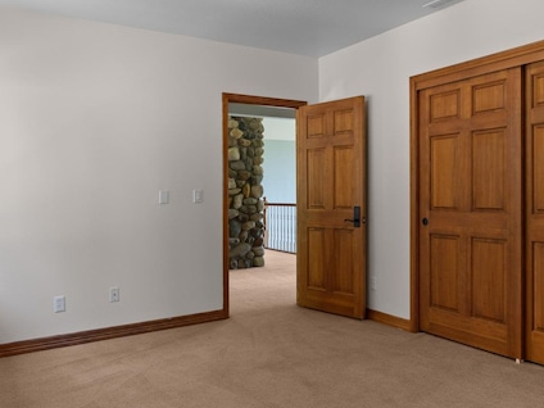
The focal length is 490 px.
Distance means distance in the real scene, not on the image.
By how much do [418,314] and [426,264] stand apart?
0.44 metres

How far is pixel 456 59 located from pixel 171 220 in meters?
2.77

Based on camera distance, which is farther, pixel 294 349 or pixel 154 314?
pixel 154 314

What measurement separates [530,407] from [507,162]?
1629mm

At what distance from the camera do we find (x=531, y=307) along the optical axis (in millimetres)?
3250

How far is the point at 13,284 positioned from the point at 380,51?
362cm

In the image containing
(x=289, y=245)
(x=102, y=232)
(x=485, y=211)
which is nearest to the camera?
(x=485, y=211)

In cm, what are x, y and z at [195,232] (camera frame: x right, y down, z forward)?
(-70, 27, 460)

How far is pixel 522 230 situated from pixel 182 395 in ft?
8.08

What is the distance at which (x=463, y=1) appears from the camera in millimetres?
3628

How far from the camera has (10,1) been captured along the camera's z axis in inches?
147

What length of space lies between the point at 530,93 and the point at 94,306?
3.73 meters

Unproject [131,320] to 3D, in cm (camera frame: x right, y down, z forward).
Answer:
(-120, 100, 432)

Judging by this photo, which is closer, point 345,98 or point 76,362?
point 76,362

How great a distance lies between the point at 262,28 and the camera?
14.1ft

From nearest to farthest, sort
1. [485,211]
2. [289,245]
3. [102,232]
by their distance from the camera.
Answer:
[485,211]
[102,232]
[289,245]

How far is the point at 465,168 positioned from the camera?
3677 millimetres

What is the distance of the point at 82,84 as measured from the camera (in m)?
4.11

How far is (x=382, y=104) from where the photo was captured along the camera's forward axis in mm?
4426

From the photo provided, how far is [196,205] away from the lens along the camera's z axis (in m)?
4.61

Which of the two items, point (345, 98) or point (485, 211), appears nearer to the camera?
point (485, 211)

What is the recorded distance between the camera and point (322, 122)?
4931mm

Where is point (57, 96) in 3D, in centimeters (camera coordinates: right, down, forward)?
(-170, -85, 402)
